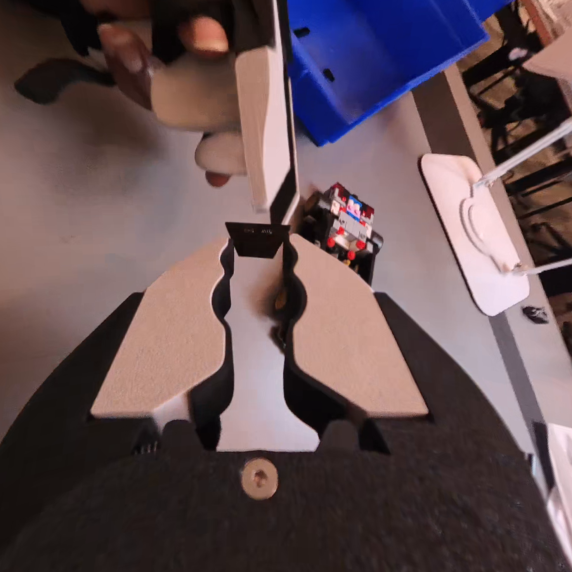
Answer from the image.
- What's the camera depth reading for the point at column 22, row 305?
Options: 110 millimetres | 154 millimetres
- 154 millimetres
- Are the camera and the point at column 317, row 343 separated by more than 100 millimetres?
Options: No | Yes
- No
- Where along the depth axis is the point at column 89, row 116, counting from the camera?
Options: 86 millimetres | 193 millimetres | 129 millimetres
- 193 millimetres
- Give the depth of the point at column 336, row 328 relative to the camera.
Options: 162 millimetres | 45 millimetres | 85 millimetres
- 85 millimetres
- When you look at this picture and think about how far things are from the camera, which would you say is nearer, the point at column 163, row 374 or the point at column 28, row 33?
Options: the point at column 28, row 33 | the point at column 163, row 374
- the point at column 163, row 374
- Give me the depth of the point at column 221, row 113.
Options: 250 millimetres | 118 millimetres | 533 millimetres | 1132 millimetres
- 118 millimetres
